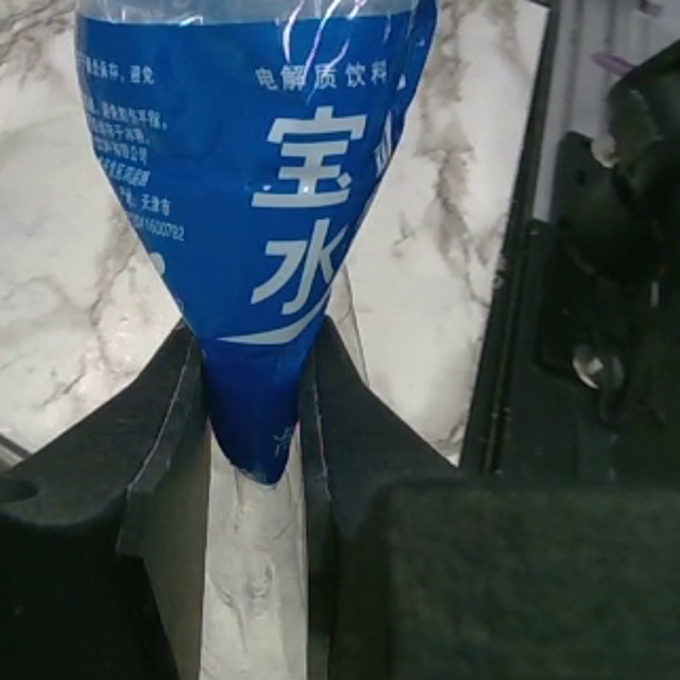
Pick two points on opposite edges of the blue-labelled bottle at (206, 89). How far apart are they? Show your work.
True size ≈ 4.5 cm
Edge pixels: (80, 77), (404, 109)
Size in the image = sqrt((404 - 80)^2 + (109 - 77)^2) = 326 px
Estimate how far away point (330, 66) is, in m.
0.101
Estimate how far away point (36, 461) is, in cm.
8.3
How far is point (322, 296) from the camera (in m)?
0.117
